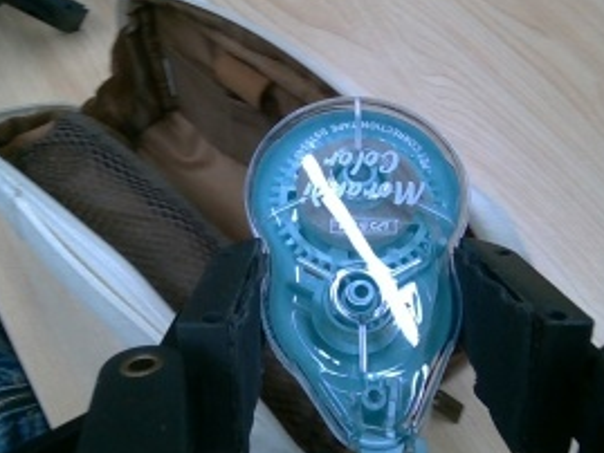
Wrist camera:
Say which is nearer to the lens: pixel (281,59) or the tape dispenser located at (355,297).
The tape dispenser located at (355,297)
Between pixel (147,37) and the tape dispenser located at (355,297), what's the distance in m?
0.201m
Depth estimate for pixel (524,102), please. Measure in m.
0.283m
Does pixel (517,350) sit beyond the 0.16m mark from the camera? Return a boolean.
False
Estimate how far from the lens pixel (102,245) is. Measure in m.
0.176m
